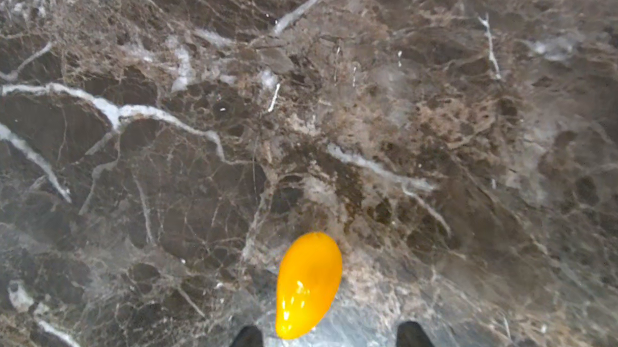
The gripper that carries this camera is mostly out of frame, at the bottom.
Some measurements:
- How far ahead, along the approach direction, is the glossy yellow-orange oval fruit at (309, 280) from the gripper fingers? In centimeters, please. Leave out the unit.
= 3.1
